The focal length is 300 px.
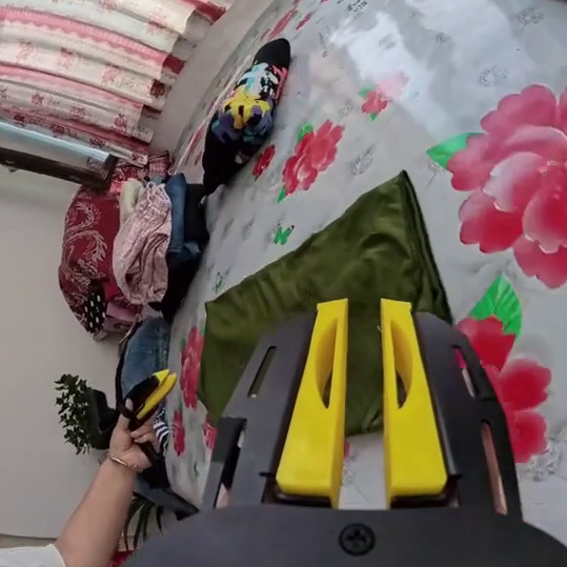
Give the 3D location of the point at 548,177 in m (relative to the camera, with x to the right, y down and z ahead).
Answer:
(0.238, -0.109, 0.192)

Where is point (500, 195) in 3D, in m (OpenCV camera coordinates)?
(0.208, -0.094, 0.234)

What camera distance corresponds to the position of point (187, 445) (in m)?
0.767

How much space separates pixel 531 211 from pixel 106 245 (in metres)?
2.298

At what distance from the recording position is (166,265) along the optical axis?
88.9 centimetres

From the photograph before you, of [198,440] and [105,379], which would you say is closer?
[198,440]

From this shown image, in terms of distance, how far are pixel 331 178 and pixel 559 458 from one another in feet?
1.572

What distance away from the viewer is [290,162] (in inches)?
24.11

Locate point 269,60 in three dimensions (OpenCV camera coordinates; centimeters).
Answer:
(-7.2, -66.2, 75.9)

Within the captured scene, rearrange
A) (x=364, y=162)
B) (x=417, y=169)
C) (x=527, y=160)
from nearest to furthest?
1. (x=527, y=160)
2. (x=417, y=169)
3. (x=364, y=162)

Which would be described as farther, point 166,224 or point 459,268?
point 166,224

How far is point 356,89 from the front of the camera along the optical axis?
0.495 meters

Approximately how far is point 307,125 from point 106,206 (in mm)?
2004

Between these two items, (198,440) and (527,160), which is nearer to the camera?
(527,160)

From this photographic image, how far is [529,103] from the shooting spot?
0.216 meters

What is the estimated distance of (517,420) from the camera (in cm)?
17.1

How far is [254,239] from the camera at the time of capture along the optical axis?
65.6 cm

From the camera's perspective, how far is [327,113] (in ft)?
1.807

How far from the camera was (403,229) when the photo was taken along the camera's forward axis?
0.318 metres

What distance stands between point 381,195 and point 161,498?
1409mm

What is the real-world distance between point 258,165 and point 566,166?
2.265 feet

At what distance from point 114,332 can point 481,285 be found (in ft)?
7.924

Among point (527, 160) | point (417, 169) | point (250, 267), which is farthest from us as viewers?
point (250, 267)
